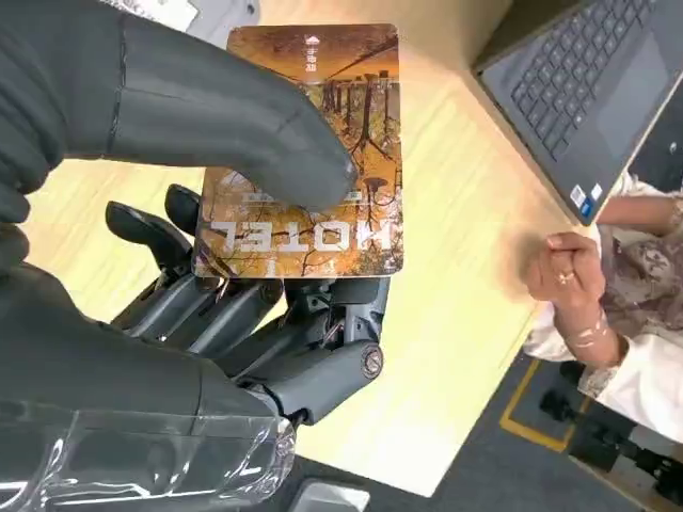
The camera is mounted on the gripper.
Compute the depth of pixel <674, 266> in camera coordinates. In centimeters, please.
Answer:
About 72.9 centimeters from the camera.
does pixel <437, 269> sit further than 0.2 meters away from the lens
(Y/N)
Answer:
Y.
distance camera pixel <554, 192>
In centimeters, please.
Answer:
Roughly 50.5 centimeters from the viewpoint.
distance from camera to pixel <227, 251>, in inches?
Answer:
Maybe 4.7 inches.
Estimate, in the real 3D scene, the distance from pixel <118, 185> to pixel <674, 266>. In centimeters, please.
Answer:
Best guess: 81.0 centimeters.
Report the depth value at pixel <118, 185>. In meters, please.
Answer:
That's 0.270 meters.
